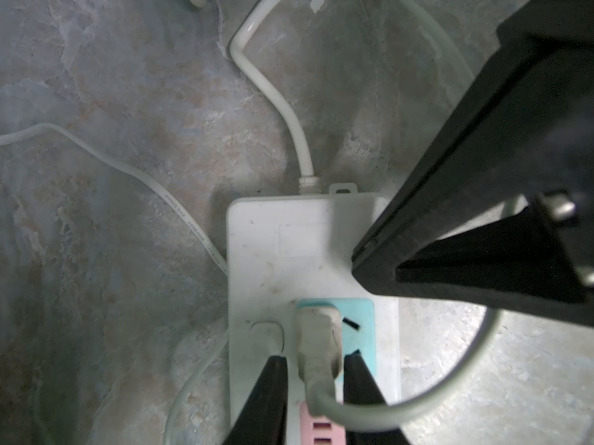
Question: The spot at pixel column 387, row 427 or the power strip at column 290, row 247, which one's closer? Reply in plain English.
Answer: Going with the spot at pixel column 387, row 427.

Question: Compare the depth of the spot at pixel column 498, row 362 and the spot at pixel column 111, row 236; which is closer to the camera? Reply in plain English.
Answer: Should be the spot at pixel column 498, row 362.

Question: how far away is the power strip at column 290, row 247 from the spot at pixel column 72, row 201
Reply in plain English.
Answer: I'd say 13.8 cm.

Question: depth of the spot at pixel column 72, row 201
Reply in plain English.
Answer: About 15.8 cm.

Question: Quick check: how far is the spot at pixel column 537, row 365 from the spot at pixel column 498, row 362? Reply in plain English.
Answer: Roughly 2.1 cm.

Question: Find the distance between the spot at pixel column 537, row 365 and the camera. Reply in plain English.
Answer: Roughly 12.5 cm from the viewpoint.

Question: Which is nearest the camera out of the spot at pixel column 240, row 369 and the spot at pixel column 136, row 400? Reply in plain English.
Answer: Should be the spot at pixel column 240, row 369.

